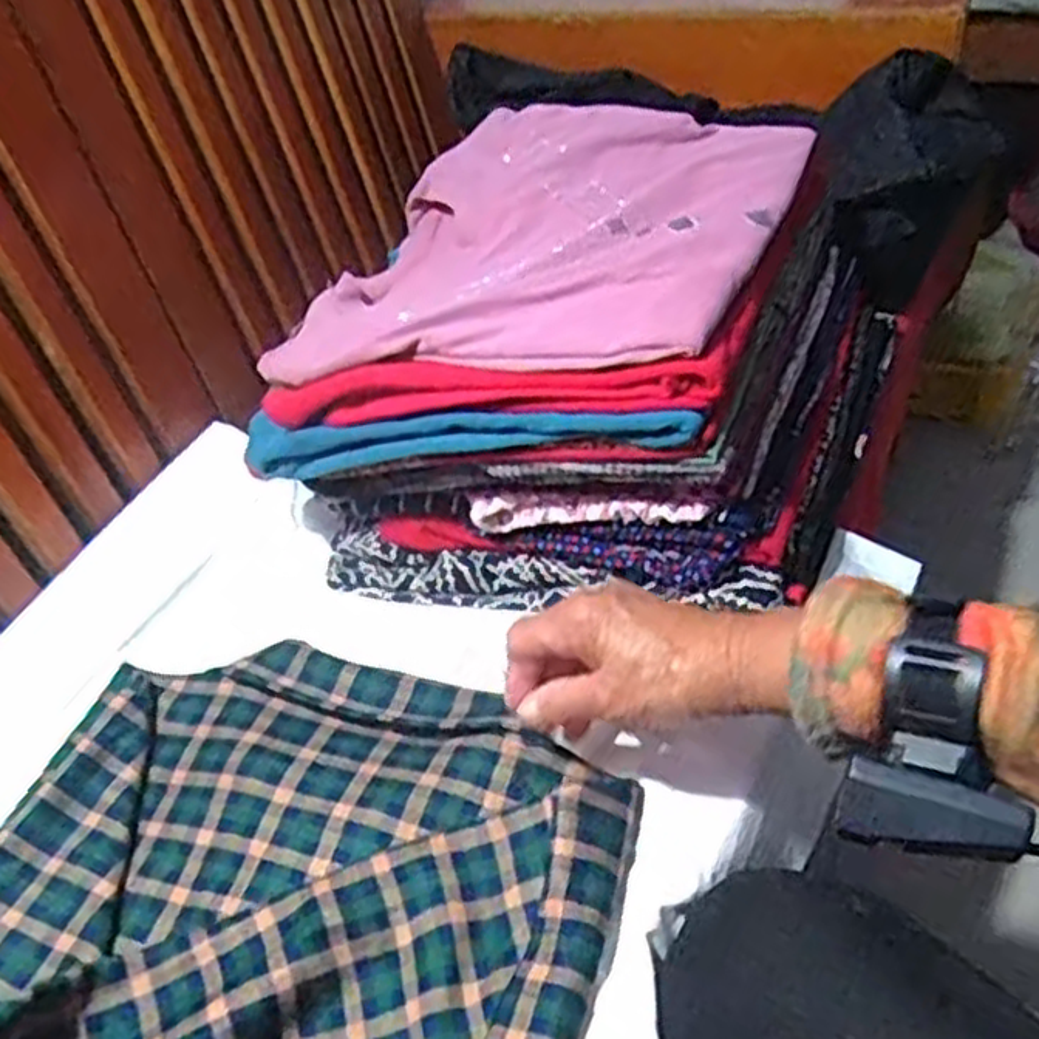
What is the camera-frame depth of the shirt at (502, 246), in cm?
64.9
